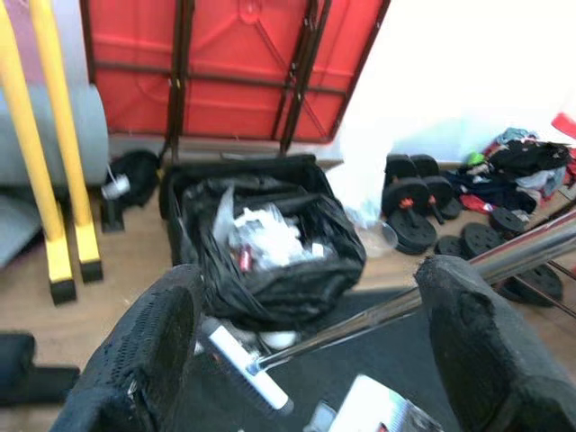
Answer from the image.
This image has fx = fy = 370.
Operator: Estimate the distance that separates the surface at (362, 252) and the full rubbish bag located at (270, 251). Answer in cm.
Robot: About 25.7 cm.
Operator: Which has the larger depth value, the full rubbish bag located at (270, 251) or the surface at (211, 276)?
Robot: I think the full rubbish bag located at (270, 251).
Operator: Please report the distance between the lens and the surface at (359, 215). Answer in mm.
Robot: Maybe 1429 mm.
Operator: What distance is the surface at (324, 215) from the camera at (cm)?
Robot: Looks like 107.5 cm.
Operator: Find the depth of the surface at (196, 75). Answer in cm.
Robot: Approximately 108.5 cm.
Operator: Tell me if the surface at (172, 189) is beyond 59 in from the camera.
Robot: No.
